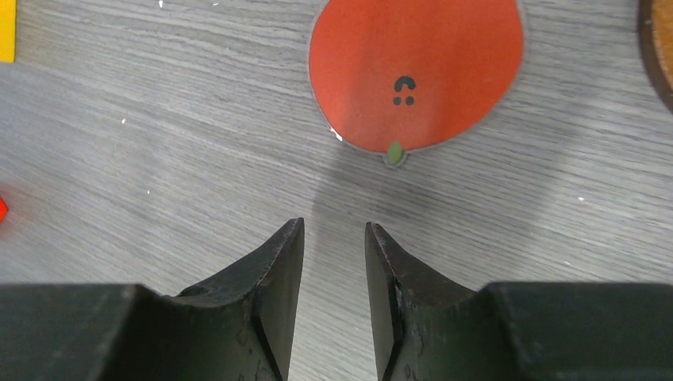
How far ahead of the fingertips is the ringed brown coaster seen at (655, 17), measured along the gripper's pointing direction?
0.025 m

Relative to the gripper, how far over to the left or right is the ringed brown coaster seen at (655, 17)?
0.099 m to the right

